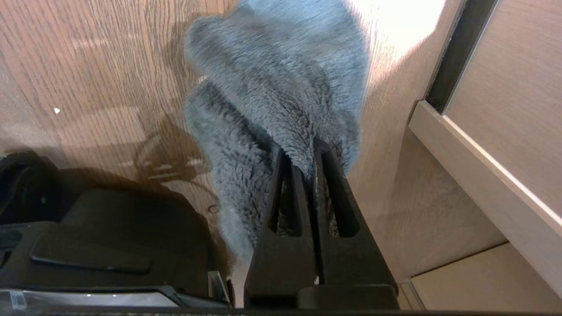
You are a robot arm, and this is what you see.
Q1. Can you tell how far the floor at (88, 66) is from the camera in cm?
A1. The floor at (88, 66) sits 37.2 centimeters from the camera.

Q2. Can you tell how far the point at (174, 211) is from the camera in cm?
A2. The point at (174, 211) sits 51.3 centimeters from the camera.

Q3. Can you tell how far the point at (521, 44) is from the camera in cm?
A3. The point at (521, 44) sits 33.6 centimeters from the camera.

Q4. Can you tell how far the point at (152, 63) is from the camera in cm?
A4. The point at (152, 63) sits 38.6 centimeters from the camera.

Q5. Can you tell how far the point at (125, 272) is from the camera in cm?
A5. The point at (125, 272) sits 33.4 centimeters from the camera.

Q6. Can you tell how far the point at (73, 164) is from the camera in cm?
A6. The point at (73, 164) sits 46.2 centimeters from the camera.

